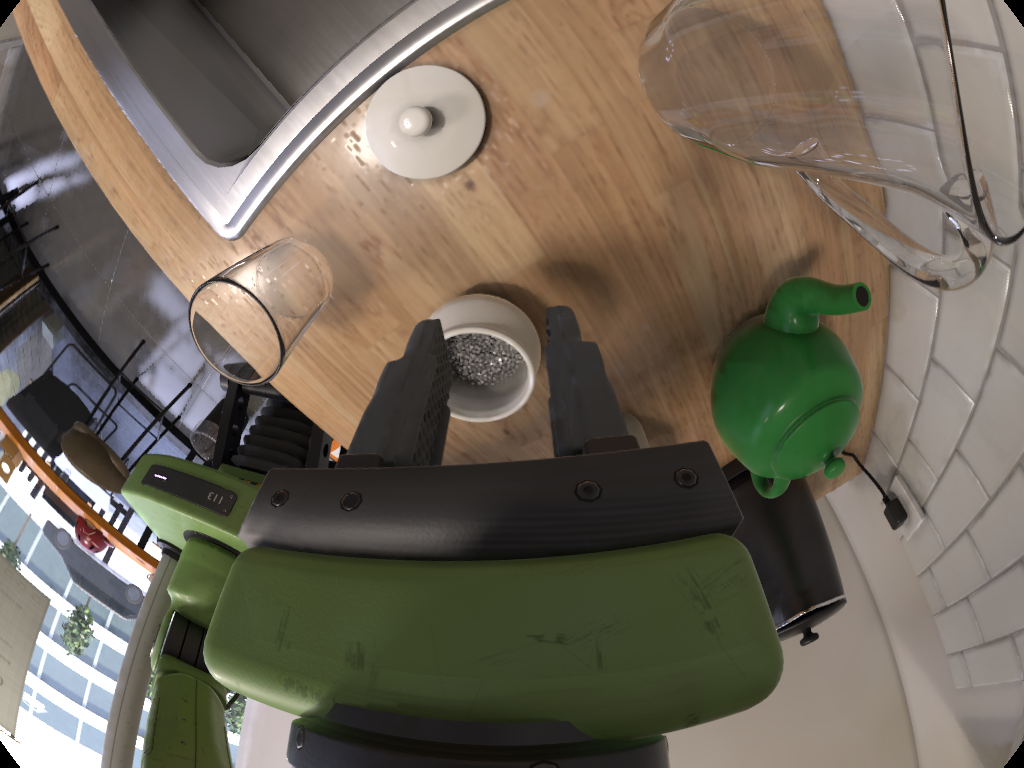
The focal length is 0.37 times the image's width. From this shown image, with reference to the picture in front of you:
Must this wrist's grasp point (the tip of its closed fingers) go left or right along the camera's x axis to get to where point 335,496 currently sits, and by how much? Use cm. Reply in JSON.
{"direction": "left", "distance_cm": 2.8}

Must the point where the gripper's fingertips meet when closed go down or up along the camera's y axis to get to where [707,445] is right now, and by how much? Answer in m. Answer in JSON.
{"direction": "down", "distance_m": 0.029}

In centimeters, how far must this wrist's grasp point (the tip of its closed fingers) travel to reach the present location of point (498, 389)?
14.8

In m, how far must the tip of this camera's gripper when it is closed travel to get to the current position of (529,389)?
0.103

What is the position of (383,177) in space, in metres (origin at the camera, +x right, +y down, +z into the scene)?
(-0.088, -0.141, 0.221)

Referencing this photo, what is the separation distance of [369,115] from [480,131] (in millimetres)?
73

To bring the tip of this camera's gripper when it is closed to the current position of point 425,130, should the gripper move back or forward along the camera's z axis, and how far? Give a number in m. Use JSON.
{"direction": "forward", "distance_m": 0.023}

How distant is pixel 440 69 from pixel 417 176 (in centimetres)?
7.3

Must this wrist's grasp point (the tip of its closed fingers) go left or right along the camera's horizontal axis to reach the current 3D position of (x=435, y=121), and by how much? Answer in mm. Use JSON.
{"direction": "left", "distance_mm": 40}

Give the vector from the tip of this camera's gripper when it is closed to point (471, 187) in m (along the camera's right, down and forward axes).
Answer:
(-0.021, -0.115, 0.076)

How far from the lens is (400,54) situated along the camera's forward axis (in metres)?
0.164

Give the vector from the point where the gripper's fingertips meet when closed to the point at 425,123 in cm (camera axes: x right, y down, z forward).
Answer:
(-4.2, -12.9, 1.9)

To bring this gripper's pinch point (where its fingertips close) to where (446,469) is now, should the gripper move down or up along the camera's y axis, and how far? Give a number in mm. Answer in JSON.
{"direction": "down", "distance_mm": 33}

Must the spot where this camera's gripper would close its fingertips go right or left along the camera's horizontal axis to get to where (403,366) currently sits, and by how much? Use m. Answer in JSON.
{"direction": "left", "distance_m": 0.029}

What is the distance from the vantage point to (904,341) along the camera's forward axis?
0.254 m

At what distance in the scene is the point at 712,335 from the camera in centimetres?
29.9

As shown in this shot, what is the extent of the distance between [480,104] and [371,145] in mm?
74

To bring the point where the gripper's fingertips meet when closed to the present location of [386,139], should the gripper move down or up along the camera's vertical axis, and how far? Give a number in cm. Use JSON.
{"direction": "up", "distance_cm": 13.6}

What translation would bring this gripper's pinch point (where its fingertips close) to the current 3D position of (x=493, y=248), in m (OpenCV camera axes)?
(-0.007, -0.080, 0.104)

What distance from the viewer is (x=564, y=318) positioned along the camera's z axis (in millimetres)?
132
